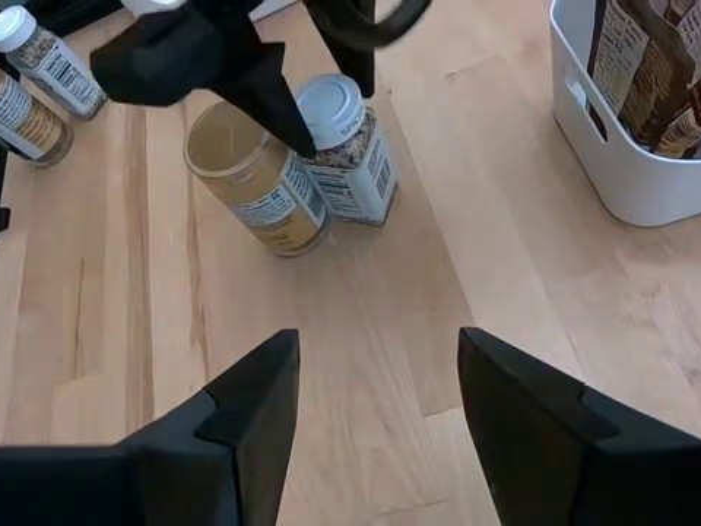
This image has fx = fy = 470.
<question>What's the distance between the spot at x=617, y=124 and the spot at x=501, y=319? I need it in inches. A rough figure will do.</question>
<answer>5 in.</answer>
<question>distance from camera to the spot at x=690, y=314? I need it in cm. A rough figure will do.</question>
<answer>27 cm.</answer>
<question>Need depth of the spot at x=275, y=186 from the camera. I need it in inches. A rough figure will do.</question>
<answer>11 in.</answer>
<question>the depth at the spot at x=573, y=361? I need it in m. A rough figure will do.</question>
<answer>0.27 m.</answer>
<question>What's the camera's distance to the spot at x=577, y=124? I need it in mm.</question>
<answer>301 mm.</answer>
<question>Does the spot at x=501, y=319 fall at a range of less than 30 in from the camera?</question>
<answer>Yes.</answer>
